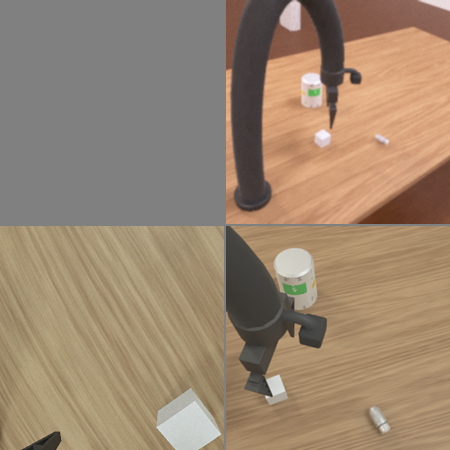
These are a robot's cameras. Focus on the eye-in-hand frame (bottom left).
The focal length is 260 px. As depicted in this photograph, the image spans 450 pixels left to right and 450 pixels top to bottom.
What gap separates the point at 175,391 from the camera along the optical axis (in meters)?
0.208

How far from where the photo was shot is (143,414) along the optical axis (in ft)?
0.708

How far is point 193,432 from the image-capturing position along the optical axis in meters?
0.175

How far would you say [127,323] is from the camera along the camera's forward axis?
0.695 ft

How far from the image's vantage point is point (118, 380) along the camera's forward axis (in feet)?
0.713
